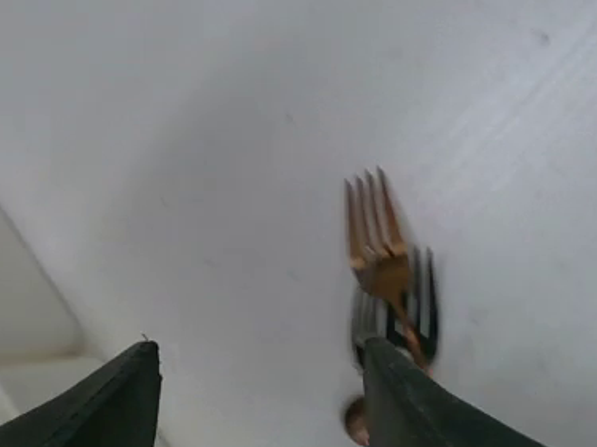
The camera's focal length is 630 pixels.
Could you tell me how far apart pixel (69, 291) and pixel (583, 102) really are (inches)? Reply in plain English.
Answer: That's roughly 11.7 inches.
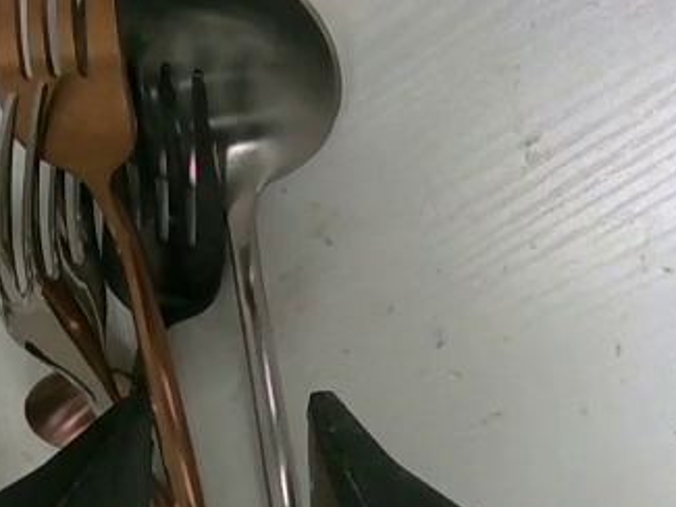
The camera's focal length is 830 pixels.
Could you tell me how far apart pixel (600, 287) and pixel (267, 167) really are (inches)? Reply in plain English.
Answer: That's roughly 2.9 inches.
